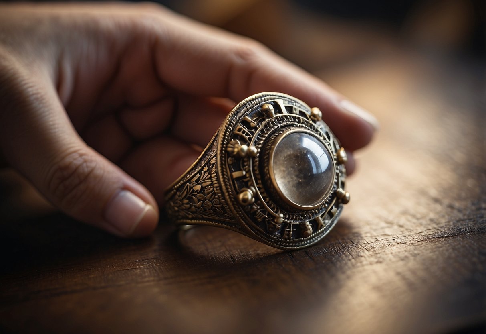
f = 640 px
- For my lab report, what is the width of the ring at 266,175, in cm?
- 3.7 cm
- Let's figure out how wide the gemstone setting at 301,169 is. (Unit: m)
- 0.019 m
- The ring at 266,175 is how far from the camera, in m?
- 0.152 m
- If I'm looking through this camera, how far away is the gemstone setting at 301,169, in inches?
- 6.0 in
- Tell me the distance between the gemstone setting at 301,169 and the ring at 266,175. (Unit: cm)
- 0.9 cm
